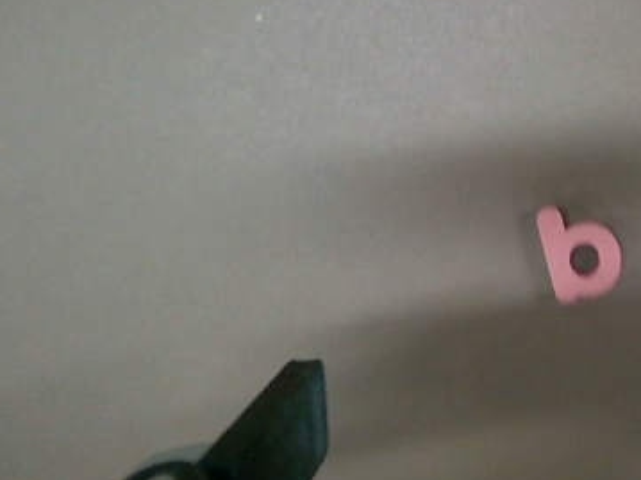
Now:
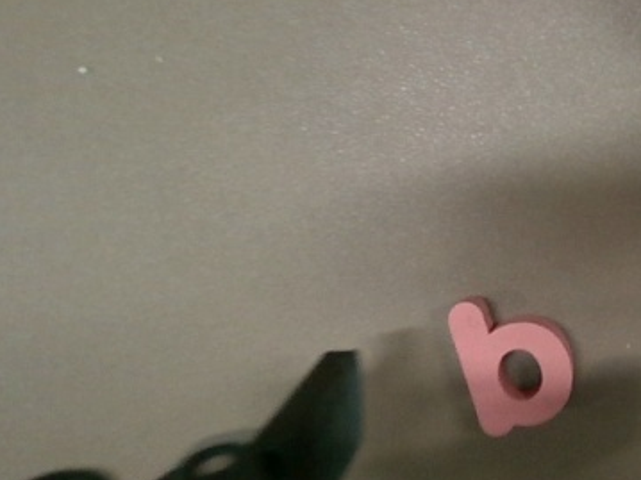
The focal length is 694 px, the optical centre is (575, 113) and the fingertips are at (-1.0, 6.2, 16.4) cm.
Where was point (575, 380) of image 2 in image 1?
[622, 267]
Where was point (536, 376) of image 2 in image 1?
[595, 261]
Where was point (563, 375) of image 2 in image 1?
[614, 263]
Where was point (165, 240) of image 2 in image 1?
[320, 152]
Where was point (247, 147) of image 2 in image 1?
[387, 86]
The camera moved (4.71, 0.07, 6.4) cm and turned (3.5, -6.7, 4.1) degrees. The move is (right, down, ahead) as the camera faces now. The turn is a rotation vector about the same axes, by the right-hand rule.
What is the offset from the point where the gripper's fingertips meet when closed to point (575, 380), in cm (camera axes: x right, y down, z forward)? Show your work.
Same point in image 1: (622, 267)
Lens distortion: small
Corrected for the turn = (622, 267) rotated by (-3.5, 6.7, -4.1) degrees = (719, 308)
Parallax in x = 719 - 575 = 144 px
Pixels from centre = 719 - 575 = 144 px
Depth = (focal length × move right - pixels from centre × move ahead) / parallax = (694 × 4.71 - 144 × 6.4) / 144 = (3268.74 - 921.6) / 144 = 2347.14 / 144 = 16.3 cm
Right of the camera = (x - centre x) × depth / focal length = (575 - 575) × 16.3 / 694 = 0.0 cm
Down from the camera = (y - centre y) × depth / focal length = (380 - 113) × 16.3 / 694 = 6.3 cm
Offset = (right, down, depth) - fingertips = (0.0, 6.3, 16.3) - (-1.0, 6.2, 16.4) = (1.0, 0.1, -0.1) cm
Would closing now pinch that exact spot? yes
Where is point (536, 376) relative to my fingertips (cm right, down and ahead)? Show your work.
Same point in image 1: (595, 261)
Lens distortion: small
Corrected for the turn = (595, 261) rotated by (-3.5, 6.7, -4.1) degrees = (690, 303)
Parallax in x = 690 - 536 = 154 px
Pixels from centre = 690 - 575 = 115 px
Depth = (focal length × move right - pixels from centre × move ahead) / parallax = (694 × 4.71 - 115 × 6.4) / 154 = (3268.74 - 736) / 154 = 2532.74 / 154 = 16.4 cm
Right of the camera = (x - centre x) × depth / focal length = (536 - 575) × 16.4 / 694 = -0.9 cm
Down from the camera = (y - centre y) × depth / focal length = (376 - 113) × 16.4 / 694 = 6.2 cm
Offset = (right, down, depth) - fingertips = (-0.9, 6.2, 16.4) - (-1.0, 6.2, 16.4) = (0.1, 0.0, 0.0) cm
Would closing now pinch that exact spot? yes
